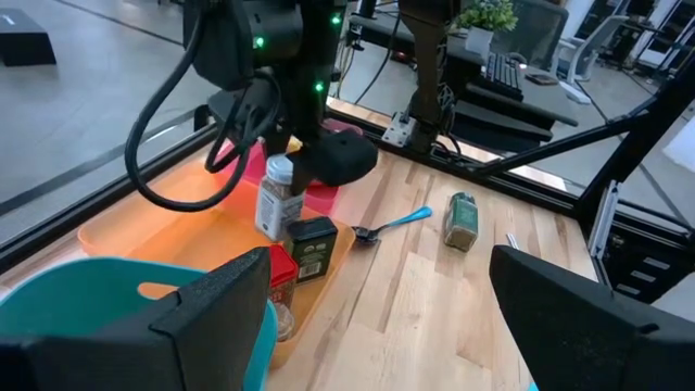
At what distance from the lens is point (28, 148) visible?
186.4 cm

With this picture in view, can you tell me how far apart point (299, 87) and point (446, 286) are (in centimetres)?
34.6

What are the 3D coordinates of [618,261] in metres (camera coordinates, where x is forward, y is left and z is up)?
(0.737, -0.568, -0.133)

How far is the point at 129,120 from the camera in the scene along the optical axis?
7.434ft

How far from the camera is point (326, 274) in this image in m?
0.46

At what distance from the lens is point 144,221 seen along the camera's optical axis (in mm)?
443

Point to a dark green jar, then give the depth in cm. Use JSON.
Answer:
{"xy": [314, 249], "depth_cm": 41.6}

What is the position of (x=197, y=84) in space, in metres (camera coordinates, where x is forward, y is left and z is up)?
(2.874, 1.261, 0.940)

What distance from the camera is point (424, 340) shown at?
16.67 inches

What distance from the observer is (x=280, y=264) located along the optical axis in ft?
1.18

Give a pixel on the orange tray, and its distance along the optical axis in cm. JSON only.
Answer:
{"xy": [174, 235], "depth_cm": 46.2}

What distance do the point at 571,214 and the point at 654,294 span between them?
25.4 cm

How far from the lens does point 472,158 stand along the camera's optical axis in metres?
0.83

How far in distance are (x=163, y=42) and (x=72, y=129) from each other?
170.6 cm

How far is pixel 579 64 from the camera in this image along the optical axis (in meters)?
3.77

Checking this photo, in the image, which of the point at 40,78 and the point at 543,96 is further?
the point at 40,78

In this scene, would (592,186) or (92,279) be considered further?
(592,186)

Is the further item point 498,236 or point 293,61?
point 498,236

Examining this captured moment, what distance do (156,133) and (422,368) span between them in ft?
7.67
